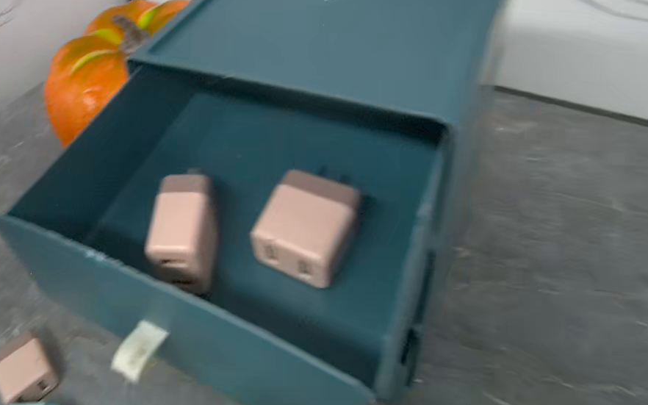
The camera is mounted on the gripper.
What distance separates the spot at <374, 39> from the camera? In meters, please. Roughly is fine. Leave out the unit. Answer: 0.28
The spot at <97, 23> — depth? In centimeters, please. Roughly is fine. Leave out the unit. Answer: 51
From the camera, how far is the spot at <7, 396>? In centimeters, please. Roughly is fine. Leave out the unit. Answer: 34
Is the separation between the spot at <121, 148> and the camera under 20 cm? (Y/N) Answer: N
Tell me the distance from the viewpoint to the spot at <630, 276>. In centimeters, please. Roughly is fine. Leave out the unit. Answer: 47
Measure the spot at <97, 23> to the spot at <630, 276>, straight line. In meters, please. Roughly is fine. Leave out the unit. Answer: 0.54
